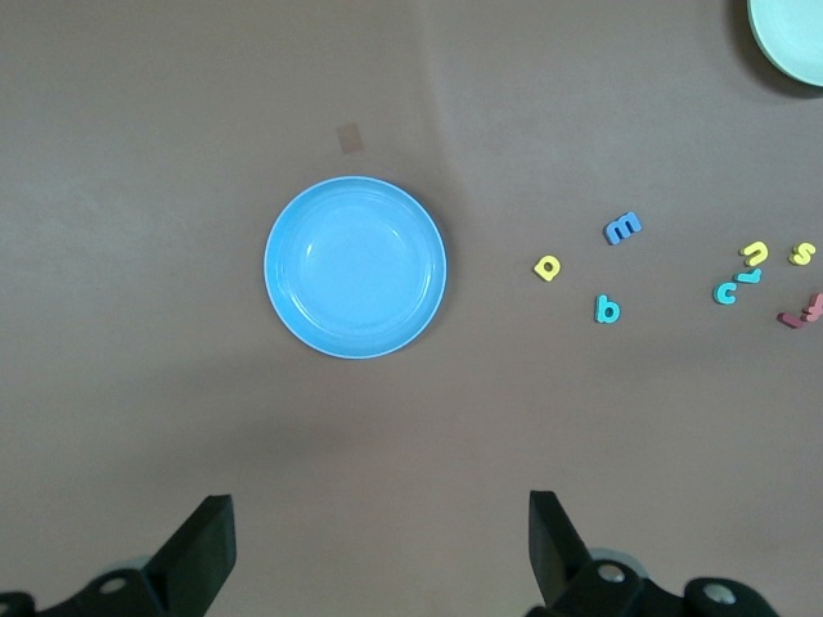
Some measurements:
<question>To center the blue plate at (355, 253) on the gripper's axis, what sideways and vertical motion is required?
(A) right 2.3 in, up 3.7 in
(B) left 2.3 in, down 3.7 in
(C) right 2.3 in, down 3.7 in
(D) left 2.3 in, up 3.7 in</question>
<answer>(D)</answer>
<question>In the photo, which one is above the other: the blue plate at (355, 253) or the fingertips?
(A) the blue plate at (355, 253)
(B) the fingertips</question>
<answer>(A)</answer>
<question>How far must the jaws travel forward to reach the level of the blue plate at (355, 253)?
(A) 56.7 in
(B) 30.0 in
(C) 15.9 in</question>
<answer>(C)</answer>
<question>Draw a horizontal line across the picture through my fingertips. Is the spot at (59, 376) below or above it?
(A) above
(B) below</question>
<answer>(A)</answer>
